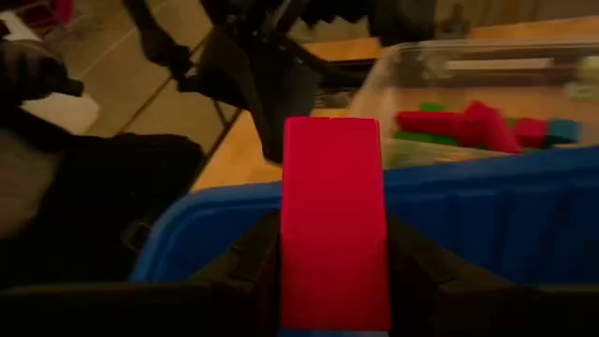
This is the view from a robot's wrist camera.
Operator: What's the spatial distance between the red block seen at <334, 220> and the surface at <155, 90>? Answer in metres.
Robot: 2.630 meters
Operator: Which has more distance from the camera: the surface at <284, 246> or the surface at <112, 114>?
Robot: the surface at <112, 114>
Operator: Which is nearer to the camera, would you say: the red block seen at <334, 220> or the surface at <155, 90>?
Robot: the red block seen at <334, 220>
